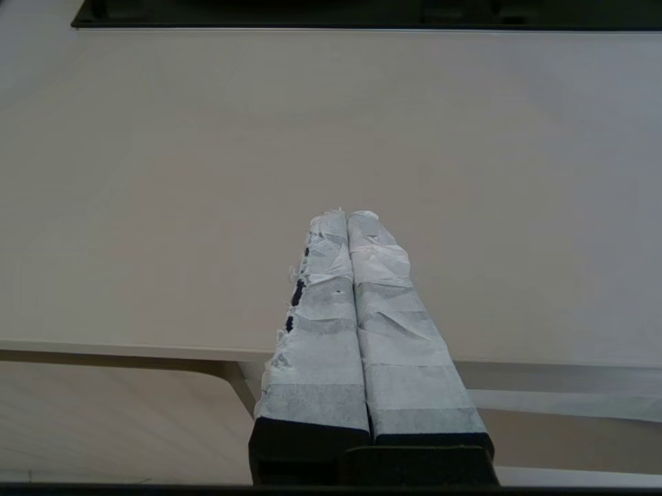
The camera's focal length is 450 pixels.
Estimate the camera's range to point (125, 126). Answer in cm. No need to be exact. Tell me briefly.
From the lens, point (125, 126) is about 32 centimetres away.
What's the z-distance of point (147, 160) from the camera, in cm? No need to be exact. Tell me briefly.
From the viewpoint of this photo, point (147, 160) is 30 centimetres away.
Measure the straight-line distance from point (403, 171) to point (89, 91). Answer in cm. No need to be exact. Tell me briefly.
Measured point to point, point (403, 171) and point (89, 91) are 25 centimetres apart.
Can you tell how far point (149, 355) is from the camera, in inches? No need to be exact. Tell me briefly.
Measured from the camera, point (149, 355) is 9 inches away.
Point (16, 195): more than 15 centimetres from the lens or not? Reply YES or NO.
YES
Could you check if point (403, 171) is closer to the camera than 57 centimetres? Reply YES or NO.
YES
